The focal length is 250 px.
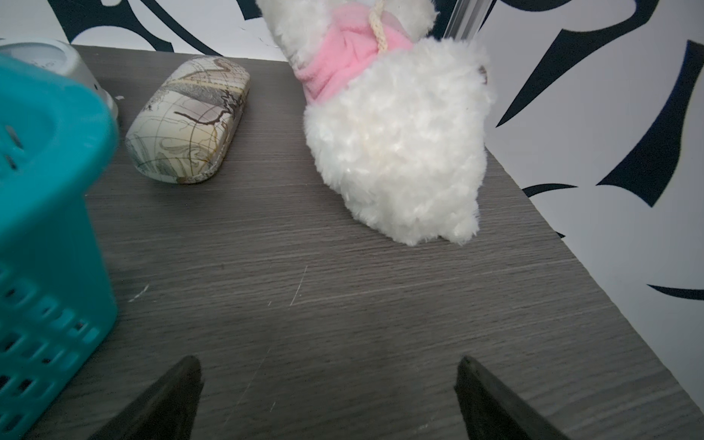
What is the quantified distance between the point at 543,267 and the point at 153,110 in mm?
322

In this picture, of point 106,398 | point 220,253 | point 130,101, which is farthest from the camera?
point 130,101

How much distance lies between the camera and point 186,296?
14.1 cm

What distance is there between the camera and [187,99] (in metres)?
0.194

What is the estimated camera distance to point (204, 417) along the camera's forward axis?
11.2cm

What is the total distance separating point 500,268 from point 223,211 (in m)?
0.215

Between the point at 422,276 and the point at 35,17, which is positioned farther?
the point at 35,17

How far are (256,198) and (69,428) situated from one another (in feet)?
0.476

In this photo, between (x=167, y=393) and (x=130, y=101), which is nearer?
(x=167, y=393)

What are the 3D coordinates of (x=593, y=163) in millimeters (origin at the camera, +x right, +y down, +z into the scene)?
(243, -54, 273)

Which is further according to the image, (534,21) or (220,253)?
(534,21)

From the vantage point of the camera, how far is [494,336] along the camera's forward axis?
167mm

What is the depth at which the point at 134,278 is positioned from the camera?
14.1 centimetres

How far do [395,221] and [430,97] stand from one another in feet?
0.214

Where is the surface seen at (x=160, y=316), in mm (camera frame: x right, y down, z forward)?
(-105, 49, 132)

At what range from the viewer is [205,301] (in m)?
0.142

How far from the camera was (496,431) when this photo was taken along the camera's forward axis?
0.077 m

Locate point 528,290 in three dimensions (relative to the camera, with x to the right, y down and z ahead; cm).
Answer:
(13.0, 4.9, 19.7)

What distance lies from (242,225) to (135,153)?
3.32 inches

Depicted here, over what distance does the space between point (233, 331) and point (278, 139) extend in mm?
170

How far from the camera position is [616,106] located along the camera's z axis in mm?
255

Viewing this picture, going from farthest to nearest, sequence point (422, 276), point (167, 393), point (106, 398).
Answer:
point (422, 276)
point (106, 398)
point (167, 393)

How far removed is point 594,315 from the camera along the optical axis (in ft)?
0.641
